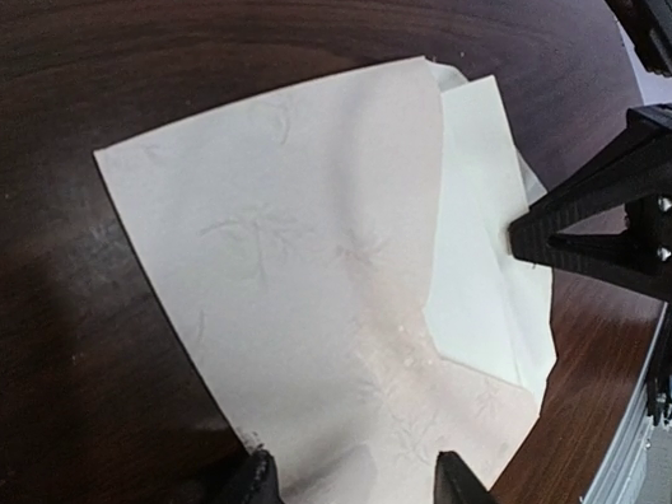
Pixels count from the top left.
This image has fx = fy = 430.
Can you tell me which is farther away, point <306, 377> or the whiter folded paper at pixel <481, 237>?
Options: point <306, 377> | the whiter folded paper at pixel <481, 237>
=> the whiter folded paper at pixel <481, 237>
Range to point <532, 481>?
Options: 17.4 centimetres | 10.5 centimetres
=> 17.4 centimetres
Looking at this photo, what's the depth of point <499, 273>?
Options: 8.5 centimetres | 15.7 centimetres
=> 15.7 centimetres
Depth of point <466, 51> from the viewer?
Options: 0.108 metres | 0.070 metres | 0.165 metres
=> 0.165 metres
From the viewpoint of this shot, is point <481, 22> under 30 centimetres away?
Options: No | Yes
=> Yes
